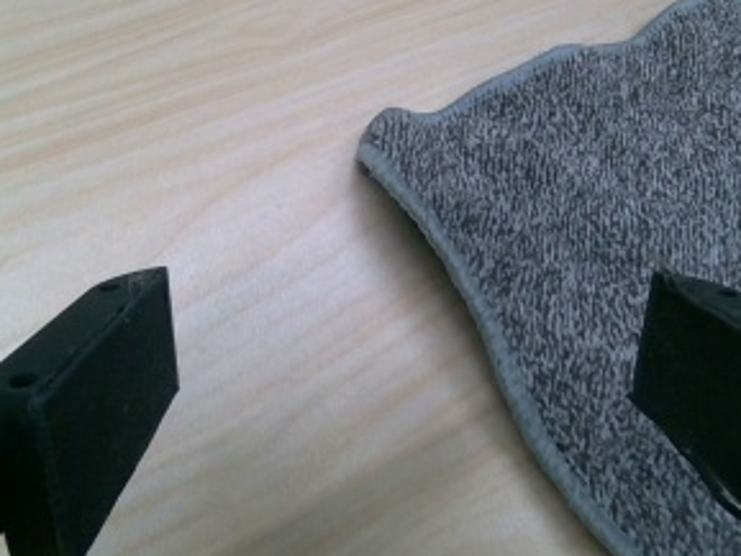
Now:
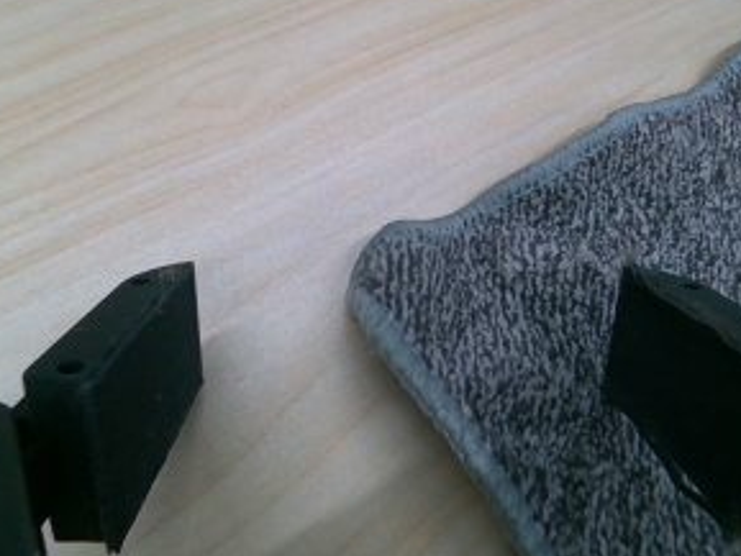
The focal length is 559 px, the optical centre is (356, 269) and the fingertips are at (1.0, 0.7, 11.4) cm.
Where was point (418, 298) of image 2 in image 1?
[404, 147]
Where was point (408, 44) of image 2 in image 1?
[410, 1]
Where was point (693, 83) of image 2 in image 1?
[628, 37]
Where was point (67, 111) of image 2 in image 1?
[160, 32]
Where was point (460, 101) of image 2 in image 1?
[446, 40]
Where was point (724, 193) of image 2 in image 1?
[637, 107]
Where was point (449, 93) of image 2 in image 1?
[439, 35]
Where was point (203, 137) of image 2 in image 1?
[256, 54]
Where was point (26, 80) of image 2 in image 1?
[129, 11]
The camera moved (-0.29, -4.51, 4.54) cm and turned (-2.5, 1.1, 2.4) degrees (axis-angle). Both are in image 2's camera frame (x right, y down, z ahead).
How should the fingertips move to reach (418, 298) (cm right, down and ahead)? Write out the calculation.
In image 1: (404, 147)
Lens distortion: small
Without the rotation = (404, 147) rotated by (2.5, -1.1, -2.4) degrees = (388, 120)
Parallax in y = 120 − 298 = -178 px
Pixels from centre = 120 − 269 = -149 px
Depth = (focal length × move down − pixels from centre × move ahead) / parallax = (559 × (-4.51) − (-149) × 4.54) / (-178) = (-2521.09 − (-676.46)) / (-178) = -1844.63 / (-178) = 10.4 cm
Right of the camera = (x − centre x) × depth / focal length = (418 − 356) × 10.4 / 559 = 1.2 cm
Down from the camera = (y − centre y) × depth / focal length = (298 − 269) × 10.4 / 559 = 0.5 cm
From the fingertips = (right, down, depth) − fingertips = (1.2, 0.5, 10.4) − (1.0, 0.7, 11.4) = (0.2, -0.2, -1.0) cm
Is that point where the fingertips would close? yes
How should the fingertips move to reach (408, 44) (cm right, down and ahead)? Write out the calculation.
In image 1: (410, 1)
Lens distortion: small
Without the rotation = (410, 1) rotated by (2.5, -1.1, -2.4) degrees = (388, -31)
Parallax in y = -31 − 44 = -75 px
Pixels from centre = -31 − 269 = -300 px
Depth = (focal length × move down − pixels from centre × move ahead) / parallax = (559 × (-4.51) − (-300) × 4.54) / (-75) = (-2521.09 − (-1362)) / (-75) = -1159.09 / (-75) = 15.5 cm
Right of the camera = (x − centre x) × depth / focal length = (408 − 356) × 15.5 / 559 = 1.4 cm
Down from the camera = (y − centre y) × depth / focal length = (44 − 269) × 15.5 / 559 = -6.2 cm
From the fingertips = (right, down, depth) − fingertips = (1.4, -6.2, 15.5) − (1.0, 0.7, 11.4) = (0.4, -6.9, 4.1) cm
Is that point where the fingertips would close? no
